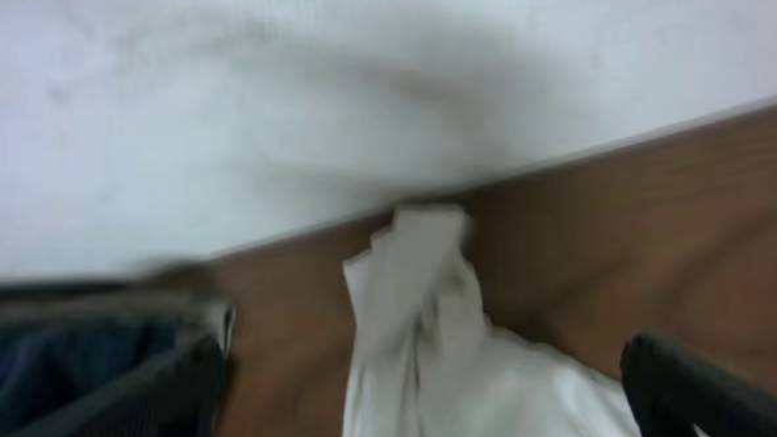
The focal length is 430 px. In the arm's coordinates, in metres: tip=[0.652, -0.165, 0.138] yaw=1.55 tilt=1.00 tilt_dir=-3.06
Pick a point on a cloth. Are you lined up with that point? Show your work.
Cloth: at (62, 357)
Going straight down, the gripper lands at: (462, 410)
Error right in the picture ≈ -0.165 m
Error up in the picture ≈ 0.016 m
Picture right, in the arm's axes = (cos(yaw), sin(yaw)) = (cos(1.55), sin(1.55)) = (0.021, 1.000)
Picture up, in the arm's axes = (-sin(yaw), cos(yaw)) = (-1.000, 0.021)
Move = error right · picture right + error up · picture up = -0.165 · (0.021, 1.000) + 0.016 · (-1.000, 0.021) = (-0.019, -0.165) m
Goal = tip + move = (0.652, -0.165) + (-0.019, -0.165) = (0.633, -0.330) m
Length of the move = √((-0.019)² + (-0.165)²) = 0.166 m
Lined up (within 0.02 m)? 0.166 ≥ 0.02, so no
